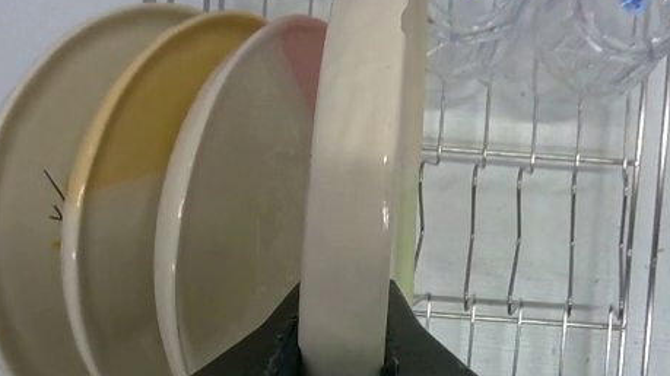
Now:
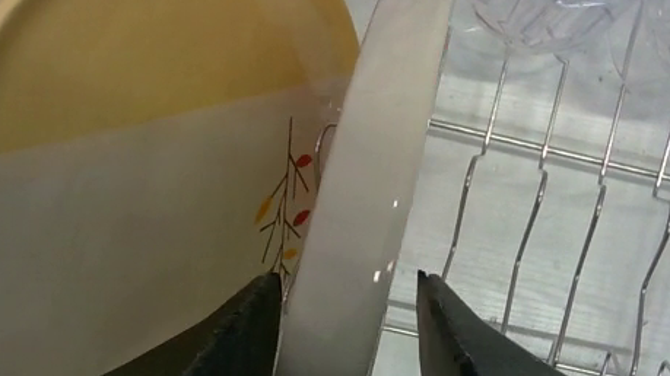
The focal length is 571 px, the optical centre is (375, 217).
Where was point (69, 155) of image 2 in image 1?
[150, 183]
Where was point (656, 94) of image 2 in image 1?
[567, 98]
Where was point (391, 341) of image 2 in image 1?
hidden
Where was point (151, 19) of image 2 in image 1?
[188, 95]
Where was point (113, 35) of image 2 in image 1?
[168, 107]
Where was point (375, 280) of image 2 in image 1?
moved
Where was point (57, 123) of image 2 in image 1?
[143, 163]
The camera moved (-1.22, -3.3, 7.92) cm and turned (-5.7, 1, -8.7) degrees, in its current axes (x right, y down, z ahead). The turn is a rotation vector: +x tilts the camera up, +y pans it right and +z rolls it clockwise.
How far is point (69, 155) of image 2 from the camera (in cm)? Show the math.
Same point in image 1: (150, 183)
Lens distortion: small
Without the rotation = (150, 183) rotated by (5.7, -1, 8.7) degrees = (147, 90)
Parallax in x = 147 - 69 = 78 px
Pixels from centre = 147 - 375 = -228 px
Depth = (focal length × move right - pixels from centre × move ahead) / parallax = (571 × (-1.22) - (-228) × 7.92) / 78 = (-696.62 - (-1805.76)) / 78 = 1109.14 / 78 = 14.2 cm
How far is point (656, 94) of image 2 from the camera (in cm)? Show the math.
Same point in image 1: (567, 98)
Lens distortion: small
Without the rotation = (567, 98) rotated by (5.7, -1, 8.7) degrees = (581, 69)
Parallax in x = 581 - 656 = -75 px
Pixels from centre = 581 - 375 = 206 px
Depth = (focal length × move right - pixels from centre × move ahead) / parallax = (571 × (-1.22) - 206 × 7.92) / (-75) = (-696.62 - 1631.52) / (-75) = -2328.14 / (-75) = 31.0 cm
